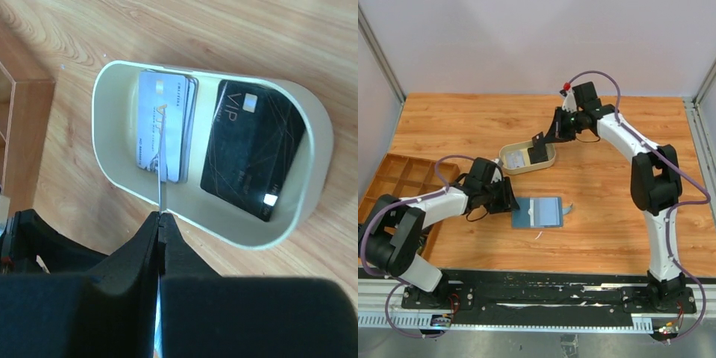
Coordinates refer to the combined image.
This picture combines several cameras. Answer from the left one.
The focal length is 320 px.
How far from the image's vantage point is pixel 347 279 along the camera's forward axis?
205 mm

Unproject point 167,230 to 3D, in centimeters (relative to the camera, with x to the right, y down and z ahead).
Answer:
(-0.4, 1.8, 11.6)

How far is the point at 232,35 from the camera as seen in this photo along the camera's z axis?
0.222 metres

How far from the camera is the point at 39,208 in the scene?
0.504 meters

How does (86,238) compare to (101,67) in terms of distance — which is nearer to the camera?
(101,67)

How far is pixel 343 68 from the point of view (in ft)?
0.592

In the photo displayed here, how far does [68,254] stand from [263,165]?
231 millimetres

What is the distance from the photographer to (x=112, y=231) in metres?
0.375

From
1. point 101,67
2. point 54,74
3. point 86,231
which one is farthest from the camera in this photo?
point 86,231

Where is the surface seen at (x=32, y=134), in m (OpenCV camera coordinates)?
(-0.194, -0.059, 0.420)

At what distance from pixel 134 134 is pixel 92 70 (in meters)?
0.094

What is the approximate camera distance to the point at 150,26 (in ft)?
0.884

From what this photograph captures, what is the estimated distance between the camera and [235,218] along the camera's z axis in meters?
0.223

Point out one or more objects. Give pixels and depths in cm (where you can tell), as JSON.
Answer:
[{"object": "beige oval tray", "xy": [310, 148]}, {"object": "thin pale card", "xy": [158, 186], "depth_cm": 26.9}, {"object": "black VIP card", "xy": [250, 148], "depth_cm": 21.9}]

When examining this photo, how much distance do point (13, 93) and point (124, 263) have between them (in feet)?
1.150

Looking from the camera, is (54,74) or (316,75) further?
(54,74)

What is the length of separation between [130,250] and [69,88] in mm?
326

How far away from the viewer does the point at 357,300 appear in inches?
7.97
